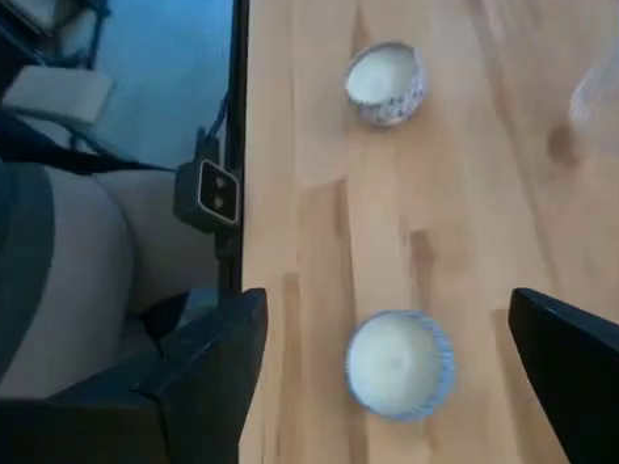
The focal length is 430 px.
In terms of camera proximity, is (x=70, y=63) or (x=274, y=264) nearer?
(x=274, y=264)

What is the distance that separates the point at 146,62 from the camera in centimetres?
205.1

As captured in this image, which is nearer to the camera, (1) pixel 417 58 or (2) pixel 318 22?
(1) pixel 417 58

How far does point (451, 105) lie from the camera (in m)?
0.315

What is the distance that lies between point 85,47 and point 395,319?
2647 mm

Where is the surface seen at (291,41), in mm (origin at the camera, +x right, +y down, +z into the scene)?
(-16, -187, 420)

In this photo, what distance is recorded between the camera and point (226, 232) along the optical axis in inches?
14.01

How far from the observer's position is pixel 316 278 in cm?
31.8

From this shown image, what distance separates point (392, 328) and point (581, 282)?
116 millimetres

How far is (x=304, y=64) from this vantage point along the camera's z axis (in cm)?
40.1

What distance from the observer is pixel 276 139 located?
0.384 meters

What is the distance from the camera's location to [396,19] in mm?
369

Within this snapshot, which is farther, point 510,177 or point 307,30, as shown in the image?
point 307,30

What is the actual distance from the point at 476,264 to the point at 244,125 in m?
0.252

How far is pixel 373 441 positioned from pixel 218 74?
1.745 metres

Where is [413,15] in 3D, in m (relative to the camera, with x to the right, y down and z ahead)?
(0.091, -0.189, 0.362)

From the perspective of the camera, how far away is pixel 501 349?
244 mm

